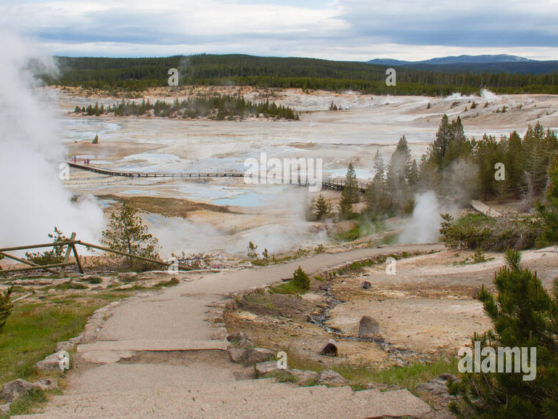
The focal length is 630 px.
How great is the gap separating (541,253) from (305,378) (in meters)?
16.8

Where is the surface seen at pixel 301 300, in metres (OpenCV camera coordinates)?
(0.70, 2.81, 19.34)

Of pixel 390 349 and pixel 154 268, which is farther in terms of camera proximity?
pixel 154 268

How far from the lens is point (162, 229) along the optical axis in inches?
1465

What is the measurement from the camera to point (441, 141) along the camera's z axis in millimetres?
48704

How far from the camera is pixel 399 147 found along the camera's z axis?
45.8 meters

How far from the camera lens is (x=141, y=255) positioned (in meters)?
25.1

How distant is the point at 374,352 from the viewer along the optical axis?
42.6ft

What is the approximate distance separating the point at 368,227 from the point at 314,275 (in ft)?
55.3

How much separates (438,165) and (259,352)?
37701mm

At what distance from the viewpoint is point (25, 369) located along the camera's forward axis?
30.2 ft

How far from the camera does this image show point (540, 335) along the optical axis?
5.71 m

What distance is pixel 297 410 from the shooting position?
283 inches

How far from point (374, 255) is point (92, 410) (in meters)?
22.6

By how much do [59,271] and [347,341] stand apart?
36.6 feet

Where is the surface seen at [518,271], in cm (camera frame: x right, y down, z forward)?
(218, 57, 572)

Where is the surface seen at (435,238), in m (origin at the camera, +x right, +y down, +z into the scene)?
(9.23, 1.72, 37.11)

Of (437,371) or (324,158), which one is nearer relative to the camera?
(437,371)

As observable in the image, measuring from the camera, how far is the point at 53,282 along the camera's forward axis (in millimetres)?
19260

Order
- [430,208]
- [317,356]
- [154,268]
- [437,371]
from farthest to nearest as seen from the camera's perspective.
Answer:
[430,208] → [154,268] → [317,356] → [437,371]

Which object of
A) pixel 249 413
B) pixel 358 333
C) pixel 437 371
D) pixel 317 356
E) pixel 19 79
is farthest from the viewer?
pixel 19 79

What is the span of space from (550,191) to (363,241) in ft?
97.6

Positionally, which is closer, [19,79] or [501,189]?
[19,79]
